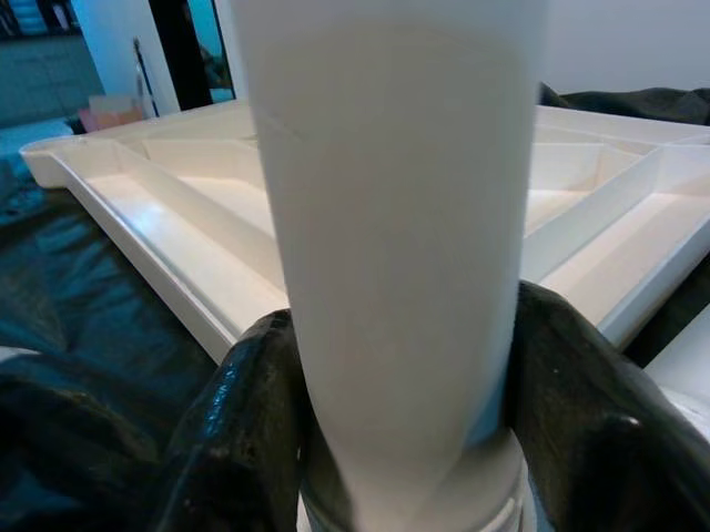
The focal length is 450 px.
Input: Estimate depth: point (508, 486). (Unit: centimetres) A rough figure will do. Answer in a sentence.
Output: The camera is 8 centimeters from point (508, 486).
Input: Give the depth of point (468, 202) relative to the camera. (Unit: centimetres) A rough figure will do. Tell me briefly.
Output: Looks like 6 centimeters.
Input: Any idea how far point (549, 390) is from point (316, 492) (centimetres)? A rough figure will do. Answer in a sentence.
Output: That's roughly 4 centimeters.
